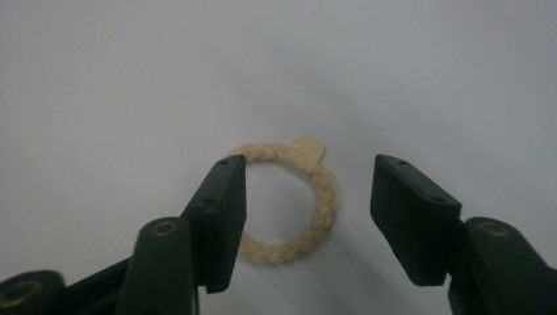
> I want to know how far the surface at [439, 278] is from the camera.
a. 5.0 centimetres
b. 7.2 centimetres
b.
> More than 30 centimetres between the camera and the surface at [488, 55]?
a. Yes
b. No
b.
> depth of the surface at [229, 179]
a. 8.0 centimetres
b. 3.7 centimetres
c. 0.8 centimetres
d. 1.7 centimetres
a.
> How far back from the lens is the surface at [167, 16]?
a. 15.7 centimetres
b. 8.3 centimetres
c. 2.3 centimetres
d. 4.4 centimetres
a.
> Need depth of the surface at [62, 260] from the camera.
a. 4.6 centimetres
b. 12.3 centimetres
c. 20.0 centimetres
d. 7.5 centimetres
b.
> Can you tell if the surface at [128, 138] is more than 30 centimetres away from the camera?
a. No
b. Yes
a.
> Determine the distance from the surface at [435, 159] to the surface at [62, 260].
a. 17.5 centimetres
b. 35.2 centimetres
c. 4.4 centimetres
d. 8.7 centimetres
a.
